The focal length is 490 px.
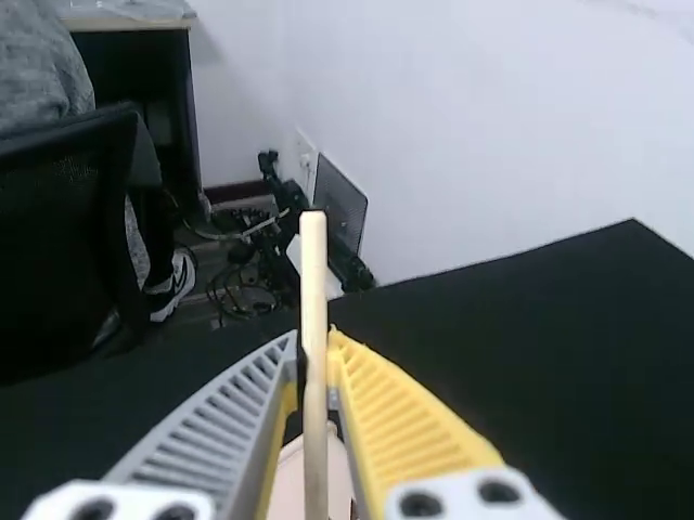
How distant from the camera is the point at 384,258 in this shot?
1.282 meters

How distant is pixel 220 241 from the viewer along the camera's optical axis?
171.6cm

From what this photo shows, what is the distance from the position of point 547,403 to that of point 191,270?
51.55 inches

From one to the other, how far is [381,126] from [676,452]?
90.9 cm

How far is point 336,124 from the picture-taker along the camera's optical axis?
4.420 feet

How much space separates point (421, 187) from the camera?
1.072 meters

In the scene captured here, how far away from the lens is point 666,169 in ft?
1.991

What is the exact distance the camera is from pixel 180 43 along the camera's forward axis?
147.6 cm

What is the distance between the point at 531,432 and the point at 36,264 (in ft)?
1.774

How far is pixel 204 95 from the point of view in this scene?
5.346ft

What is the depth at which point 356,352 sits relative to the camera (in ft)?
0.407

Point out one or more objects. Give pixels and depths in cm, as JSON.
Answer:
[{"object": "held chopstick", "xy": [312, 294], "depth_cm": 13.4}]

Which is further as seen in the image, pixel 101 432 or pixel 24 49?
pixel 24 49

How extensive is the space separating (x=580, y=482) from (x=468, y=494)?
0.347 meters

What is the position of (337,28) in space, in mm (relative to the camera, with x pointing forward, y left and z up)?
(1220, -6, 558)

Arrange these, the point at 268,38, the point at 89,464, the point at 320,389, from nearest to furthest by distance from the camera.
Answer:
1. the point at 320,389
2. the point at 89,464
3. the point at 268,38

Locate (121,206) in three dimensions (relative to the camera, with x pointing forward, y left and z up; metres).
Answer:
(0.605, 0.261, 0.059)

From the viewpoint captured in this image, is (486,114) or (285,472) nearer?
(285,472)
